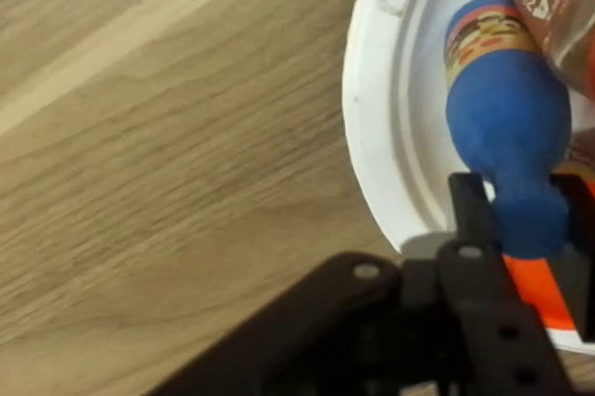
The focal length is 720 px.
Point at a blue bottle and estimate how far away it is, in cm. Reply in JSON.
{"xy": [508, 116], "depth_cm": 17.8}
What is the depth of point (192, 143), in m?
0.268
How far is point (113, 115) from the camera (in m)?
0.264
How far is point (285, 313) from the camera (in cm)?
10.9
